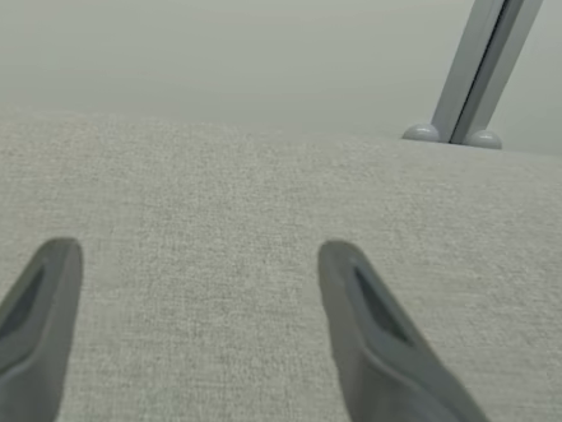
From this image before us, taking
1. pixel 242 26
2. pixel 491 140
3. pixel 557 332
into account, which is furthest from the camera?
pixel 491 140

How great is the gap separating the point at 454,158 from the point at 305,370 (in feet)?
0.697

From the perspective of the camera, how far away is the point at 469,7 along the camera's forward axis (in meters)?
0.623

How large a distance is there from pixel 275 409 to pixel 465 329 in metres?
0.084

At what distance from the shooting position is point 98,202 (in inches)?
10.61

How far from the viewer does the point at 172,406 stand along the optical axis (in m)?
0.187

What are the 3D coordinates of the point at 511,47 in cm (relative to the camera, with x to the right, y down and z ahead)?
(23.0, -16.4, 65.4)

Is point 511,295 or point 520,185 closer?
point 511,295

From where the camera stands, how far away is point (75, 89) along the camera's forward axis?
2.085 feet

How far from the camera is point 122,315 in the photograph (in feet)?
0.698

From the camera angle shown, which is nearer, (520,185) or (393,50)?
(520,185)

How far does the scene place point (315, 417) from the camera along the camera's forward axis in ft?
0.633

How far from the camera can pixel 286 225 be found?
10.85 inches

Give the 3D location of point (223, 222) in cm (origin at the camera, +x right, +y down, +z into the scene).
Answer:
(-2.5, 0.5, 27.0)

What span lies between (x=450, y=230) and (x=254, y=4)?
385mm

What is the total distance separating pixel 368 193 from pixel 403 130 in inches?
15.70

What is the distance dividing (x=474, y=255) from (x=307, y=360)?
106mm

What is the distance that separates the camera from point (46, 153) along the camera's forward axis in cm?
30.4

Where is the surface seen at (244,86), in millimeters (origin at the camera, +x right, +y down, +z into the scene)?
(-39, -129, 649)

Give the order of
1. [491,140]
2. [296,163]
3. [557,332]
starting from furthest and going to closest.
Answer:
[491,140] > [296,163] > [557,332]

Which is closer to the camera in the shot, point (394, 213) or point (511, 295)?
point (511, 295)

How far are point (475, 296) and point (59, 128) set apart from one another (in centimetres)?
23.1

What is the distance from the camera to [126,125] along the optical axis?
354mm
